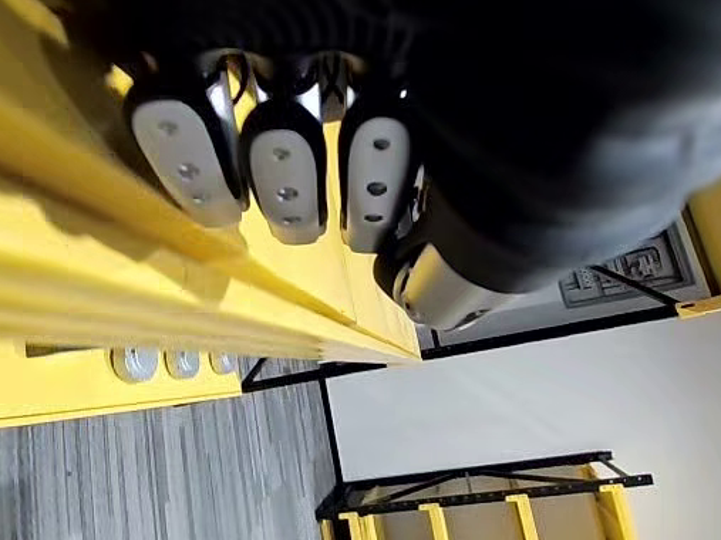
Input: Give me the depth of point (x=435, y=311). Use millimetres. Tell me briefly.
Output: 98 millimeters.
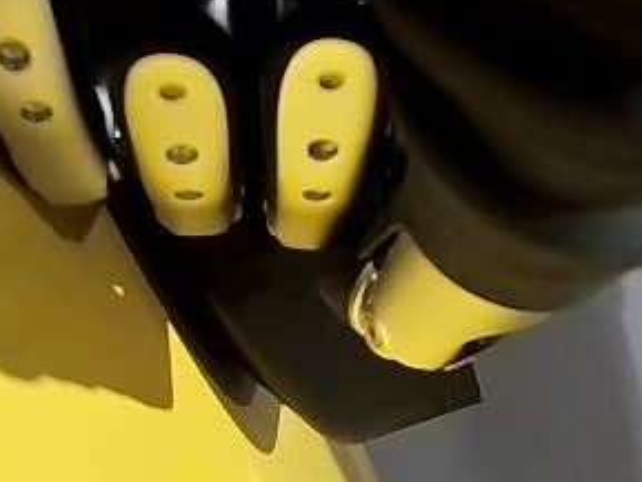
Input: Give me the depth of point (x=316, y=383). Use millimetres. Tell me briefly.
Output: 139 millimeters.
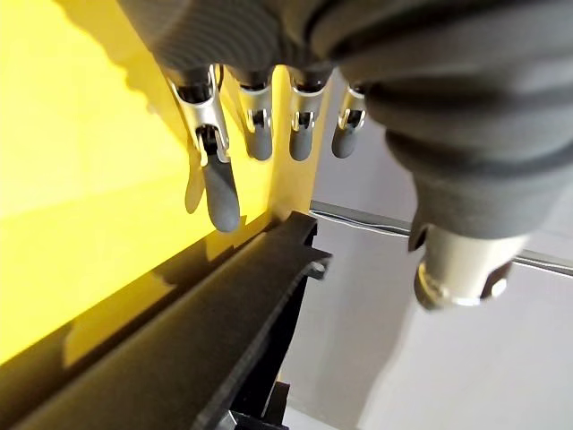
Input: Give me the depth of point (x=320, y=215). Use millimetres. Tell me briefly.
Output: 685 millimeters.
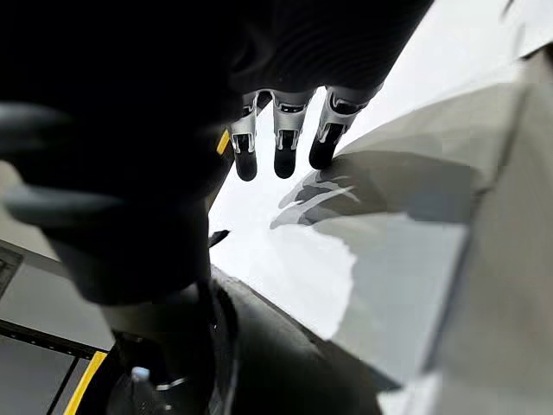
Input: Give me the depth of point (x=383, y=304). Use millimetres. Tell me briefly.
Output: 105 millimeters.
